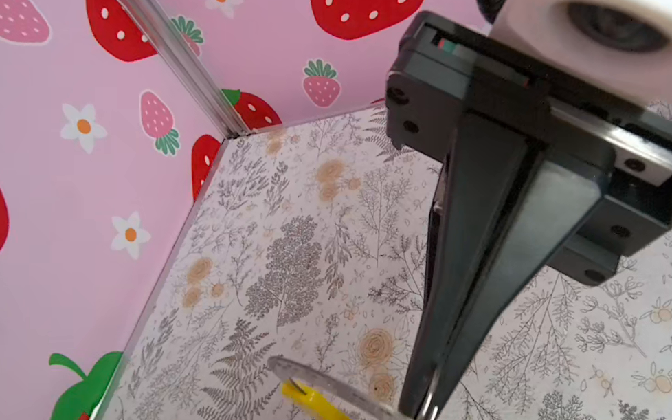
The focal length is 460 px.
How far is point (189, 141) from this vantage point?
830mm

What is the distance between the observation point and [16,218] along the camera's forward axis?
0.585m

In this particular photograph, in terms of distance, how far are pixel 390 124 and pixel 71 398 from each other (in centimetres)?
59.6

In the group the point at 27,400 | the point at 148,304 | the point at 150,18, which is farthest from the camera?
the point at 150,18

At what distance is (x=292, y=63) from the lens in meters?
0.786

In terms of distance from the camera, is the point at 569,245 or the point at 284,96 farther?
the point at 284,96

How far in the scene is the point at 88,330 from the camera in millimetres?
640

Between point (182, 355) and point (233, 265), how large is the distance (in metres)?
0.119

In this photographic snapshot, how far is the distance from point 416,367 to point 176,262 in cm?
63.6

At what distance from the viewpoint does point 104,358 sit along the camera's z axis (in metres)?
0.650

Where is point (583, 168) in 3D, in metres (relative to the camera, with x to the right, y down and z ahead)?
(0.070, -0.011, 0.121)

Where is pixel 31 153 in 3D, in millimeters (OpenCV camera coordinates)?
(-353, -65, 606)

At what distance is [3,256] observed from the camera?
56.9 centimetres

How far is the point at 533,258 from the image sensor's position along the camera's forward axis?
4.77 inches

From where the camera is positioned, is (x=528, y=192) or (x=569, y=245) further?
(x=569, y=245)

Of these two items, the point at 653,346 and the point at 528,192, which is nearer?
the point at 528,192

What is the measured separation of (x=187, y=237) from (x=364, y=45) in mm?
384

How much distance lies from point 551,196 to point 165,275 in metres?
0.679

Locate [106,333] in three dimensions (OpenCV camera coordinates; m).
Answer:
(-0.290, 0.148, 0.659)

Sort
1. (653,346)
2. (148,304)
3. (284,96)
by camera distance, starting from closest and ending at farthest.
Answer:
(653,346) → (148,304) → (284,96)

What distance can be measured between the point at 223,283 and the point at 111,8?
1.373 ft

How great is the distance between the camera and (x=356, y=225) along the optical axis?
1.966 ft

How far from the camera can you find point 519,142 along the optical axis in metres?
0.125
